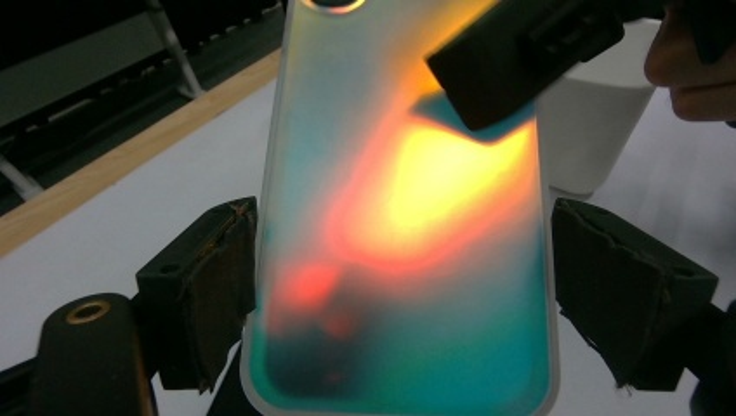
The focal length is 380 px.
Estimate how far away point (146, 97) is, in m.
1.815
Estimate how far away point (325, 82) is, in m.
0.096
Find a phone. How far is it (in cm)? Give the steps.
Location: (400, 326)
Opposite edges: (261, 207), (542, 207)
Size in pixels = 542 - 261 = 281 px
Actual size ≈ 6.5 cm
Distance = focal length × actual size / size in pixels = 380 × 6.5 / 281 = 8.8 cm
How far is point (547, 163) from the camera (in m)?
0.270
